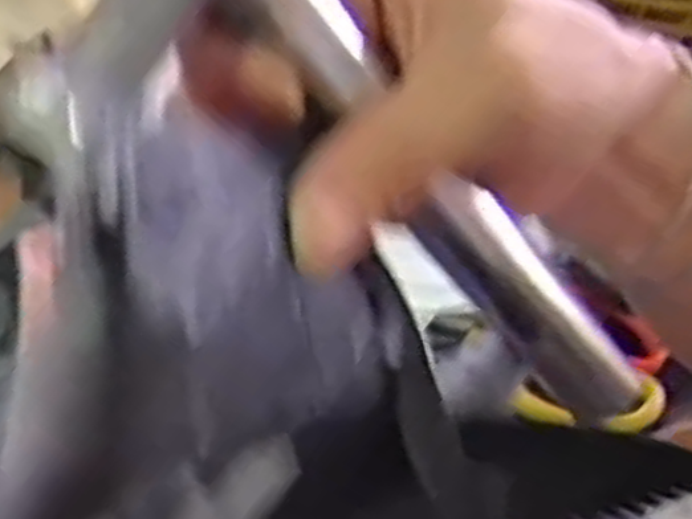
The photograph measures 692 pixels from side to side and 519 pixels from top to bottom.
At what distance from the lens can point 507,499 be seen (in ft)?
0.869

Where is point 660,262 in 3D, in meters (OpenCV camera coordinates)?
(0.089, 0.002, 0.310)

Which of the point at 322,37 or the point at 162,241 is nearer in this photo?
the point at 162,241

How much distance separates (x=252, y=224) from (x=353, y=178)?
3.3cm

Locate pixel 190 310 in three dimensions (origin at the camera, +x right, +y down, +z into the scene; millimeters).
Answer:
(-26, 9, 173)

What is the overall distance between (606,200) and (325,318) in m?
0.109

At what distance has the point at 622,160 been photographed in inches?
10.94

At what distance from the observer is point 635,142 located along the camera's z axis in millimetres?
276

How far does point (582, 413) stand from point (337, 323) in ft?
0.370

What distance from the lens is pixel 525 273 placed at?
0.270 metres

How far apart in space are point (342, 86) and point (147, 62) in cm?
5.2

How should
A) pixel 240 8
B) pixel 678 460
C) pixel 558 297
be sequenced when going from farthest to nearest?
pixel 558 297 → pixel 678 460 → pixel 240 8

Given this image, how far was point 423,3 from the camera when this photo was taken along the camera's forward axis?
0.760 feet

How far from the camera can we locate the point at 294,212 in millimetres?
210

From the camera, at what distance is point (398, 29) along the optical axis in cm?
23.1

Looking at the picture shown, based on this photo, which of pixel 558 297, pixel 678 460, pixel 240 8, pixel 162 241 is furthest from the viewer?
pixel 558 297

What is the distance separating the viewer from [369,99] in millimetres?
229

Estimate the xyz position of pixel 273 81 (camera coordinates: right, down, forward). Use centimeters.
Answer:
(-1.5, -3.7, 21.9)

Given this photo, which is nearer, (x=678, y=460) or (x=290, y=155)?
(x=290, y=155)

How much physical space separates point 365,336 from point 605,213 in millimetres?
101

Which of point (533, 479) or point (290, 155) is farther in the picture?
point (533, 479)

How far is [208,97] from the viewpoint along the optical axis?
20.8 centimetres

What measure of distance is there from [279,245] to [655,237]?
0.143 m
